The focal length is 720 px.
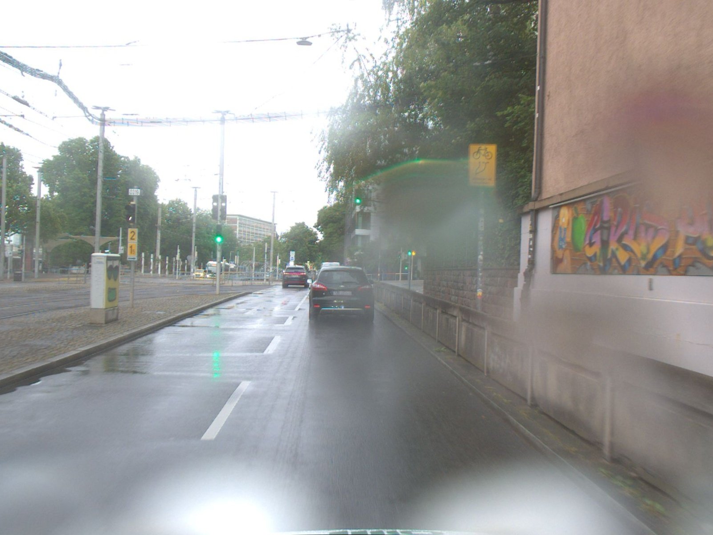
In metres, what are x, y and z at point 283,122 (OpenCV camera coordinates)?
(-2.66, -5.04, 26.22)

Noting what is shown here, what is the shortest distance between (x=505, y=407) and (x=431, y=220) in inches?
951

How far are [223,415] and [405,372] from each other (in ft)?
12.5

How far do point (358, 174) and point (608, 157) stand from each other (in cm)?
2081

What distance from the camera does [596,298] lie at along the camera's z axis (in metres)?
11.2

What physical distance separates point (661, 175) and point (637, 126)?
121 centimetres

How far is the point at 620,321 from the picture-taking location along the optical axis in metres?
10.3

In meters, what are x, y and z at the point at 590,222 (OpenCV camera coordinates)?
(3.79, -0.69, 11.68)

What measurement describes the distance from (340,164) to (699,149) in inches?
932

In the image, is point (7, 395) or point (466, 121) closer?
point (7, 395)

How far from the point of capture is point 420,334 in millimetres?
15737

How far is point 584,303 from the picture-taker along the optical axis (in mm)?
11762

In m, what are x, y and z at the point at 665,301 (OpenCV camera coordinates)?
(3.83, 0.40, 8.98)

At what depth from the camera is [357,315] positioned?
18822mm

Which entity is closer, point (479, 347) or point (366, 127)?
point (479, 347)

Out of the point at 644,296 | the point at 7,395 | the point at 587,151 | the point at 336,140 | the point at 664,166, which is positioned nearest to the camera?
the point at 7,395

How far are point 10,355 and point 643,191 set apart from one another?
947 cm

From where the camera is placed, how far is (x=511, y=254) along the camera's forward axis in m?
17.4

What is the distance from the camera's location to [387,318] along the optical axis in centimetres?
2230

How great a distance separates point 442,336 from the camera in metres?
13.6

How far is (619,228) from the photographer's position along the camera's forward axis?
10.6 m

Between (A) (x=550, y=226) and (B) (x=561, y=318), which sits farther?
(A) (x=550, y=226)

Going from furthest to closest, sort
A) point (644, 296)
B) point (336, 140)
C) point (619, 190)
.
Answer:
point (336, 140) → point (619, 190) → point (644, 296)
